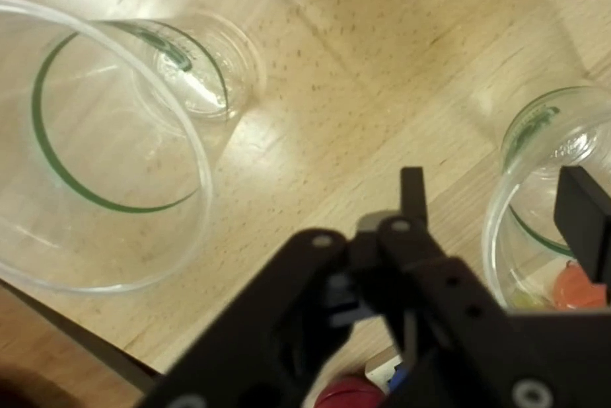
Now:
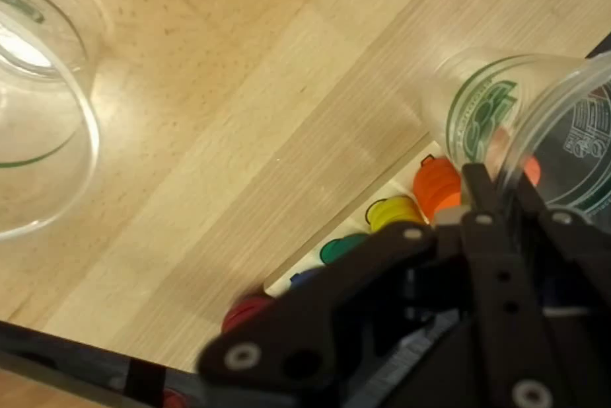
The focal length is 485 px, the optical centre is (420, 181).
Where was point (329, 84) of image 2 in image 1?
[472, 159]
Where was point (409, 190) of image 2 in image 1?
[548, 290]
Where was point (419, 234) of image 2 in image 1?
on the gripper
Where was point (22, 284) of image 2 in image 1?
[141, 316]
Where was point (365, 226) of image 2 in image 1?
hidden
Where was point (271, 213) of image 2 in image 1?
hidden
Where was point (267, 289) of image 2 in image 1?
[369, 373]
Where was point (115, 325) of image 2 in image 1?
hidden
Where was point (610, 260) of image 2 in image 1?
on the gripper
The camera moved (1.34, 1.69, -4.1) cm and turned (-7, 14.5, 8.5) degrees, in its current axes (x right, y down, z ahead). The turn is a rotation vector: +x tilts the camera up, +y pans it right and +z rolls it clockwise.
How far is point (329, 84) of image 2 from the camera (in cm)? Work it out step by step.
Match in image 1: (472, 159)
Lens distortion: small
With the camera's turn undone = (472, 159) rotated by (7, -14.5, -8.5) degrees = (340, 100)
Parallax in y = 100 - 84 = 16 px
Pixels from centre = 100 - 181 = -81 px
Depth = (focal length * move down - pixels from centre * move ahead) / parallax = (485 * 1.69 - (-81) * (-4.1)) / 16 = (819.65 - 332.1) / 16 = 487.55 / 16 = 30.5 cm
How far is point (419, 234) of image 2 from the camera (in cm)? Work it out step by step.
Match in image 1: it moves with the camera, so can't triangulate
Depth: about 11.8 cm
